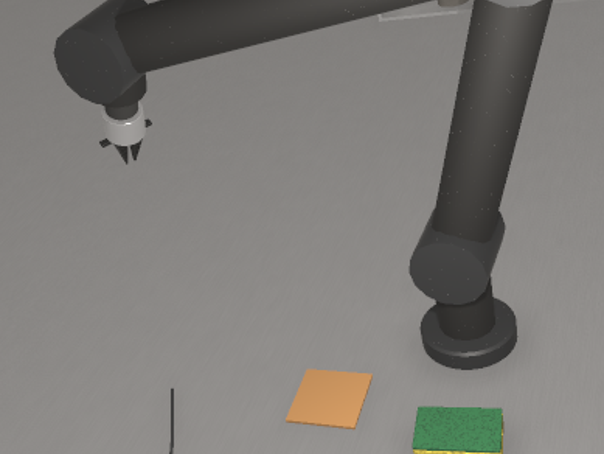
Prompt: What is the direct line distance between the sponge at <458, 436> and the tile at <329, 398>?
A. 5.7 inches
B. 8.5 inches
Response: B

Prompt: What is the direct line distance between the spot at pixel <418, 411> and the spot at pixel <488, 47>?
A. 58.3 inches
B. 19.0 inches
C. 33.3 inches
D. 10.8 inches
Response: B

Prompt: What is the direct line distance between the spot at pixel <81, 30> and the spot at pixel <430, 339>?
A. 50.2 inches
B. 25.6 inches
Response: B

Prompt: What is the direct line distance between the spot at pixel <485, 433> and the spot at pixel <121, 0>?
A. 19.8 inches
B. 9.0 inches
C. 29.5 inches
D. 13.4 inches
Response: C

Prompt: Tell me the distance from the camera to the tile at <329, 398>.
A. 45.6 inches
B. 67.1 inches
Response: A

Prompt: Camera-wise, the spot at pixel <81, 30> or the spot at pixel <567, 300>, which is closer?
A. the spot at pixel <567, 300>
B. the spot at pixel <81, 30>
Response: B

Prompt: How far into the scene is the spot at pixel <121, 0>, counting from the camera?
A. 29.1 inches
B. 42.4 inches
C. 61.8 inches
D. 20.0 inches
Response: B

